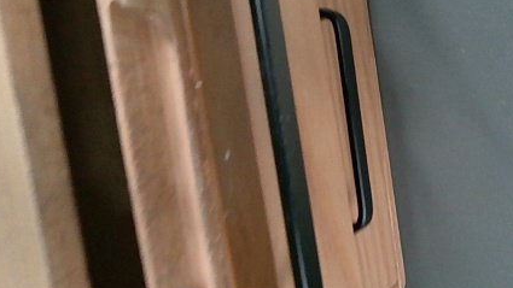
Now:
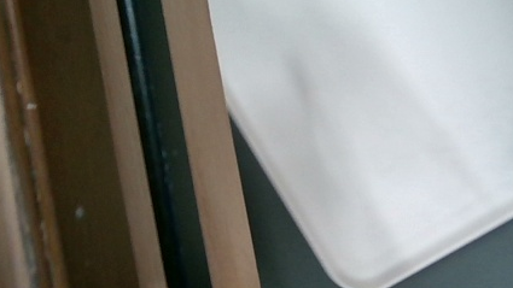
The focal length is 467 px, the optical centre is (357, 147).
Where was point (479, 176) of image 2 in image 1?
out of view
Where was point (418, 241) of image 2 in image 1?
out of view
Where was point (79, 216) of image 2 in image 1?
moved
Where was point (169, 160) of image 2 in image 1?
moved
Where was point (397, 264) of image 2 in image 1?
out of view
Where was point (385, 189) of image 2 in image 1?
out of view
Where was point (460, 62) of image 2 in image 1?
out of view
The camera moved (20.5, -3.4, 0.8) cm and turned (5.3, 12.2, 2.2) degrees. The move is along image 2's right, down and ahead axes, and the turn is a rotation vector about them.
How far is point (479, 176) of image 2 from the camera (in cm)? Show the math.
Same point in image 1: out of view, so can't triangulate
Depth ≈ 35.6 cm
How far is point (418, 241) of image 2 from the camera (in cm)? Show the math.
Same point in image 1: out of view, so can't triangulate
Depth ≈ 37.1 cm
